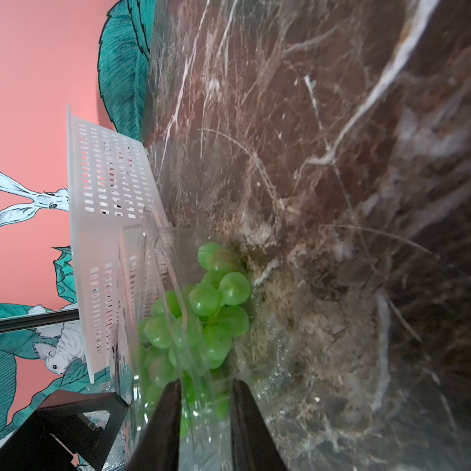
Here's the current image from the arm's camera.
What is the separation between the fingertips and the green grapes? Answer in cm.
6.3

